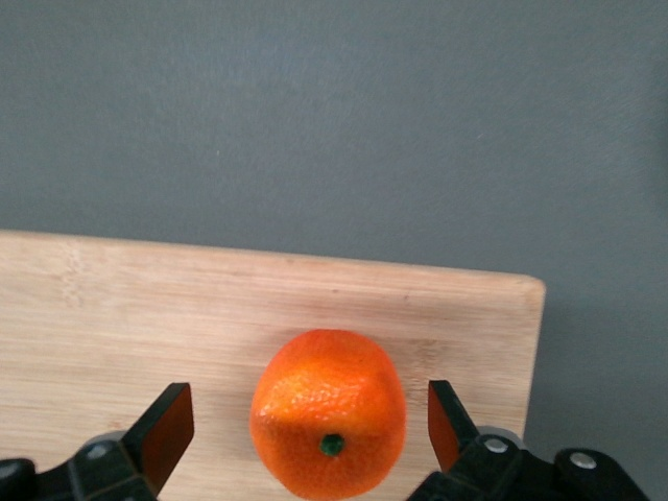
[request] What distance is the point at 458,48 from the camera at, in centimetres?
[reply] About 20.2 centimetres
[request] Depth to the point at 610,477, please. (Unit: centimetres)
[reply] About 9.1 centimetres
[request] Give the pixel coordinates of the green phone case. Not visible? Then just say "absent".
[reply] absent
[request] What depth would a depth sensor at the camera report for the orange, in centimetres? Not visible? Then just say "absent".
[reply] About 15.1 centimetres
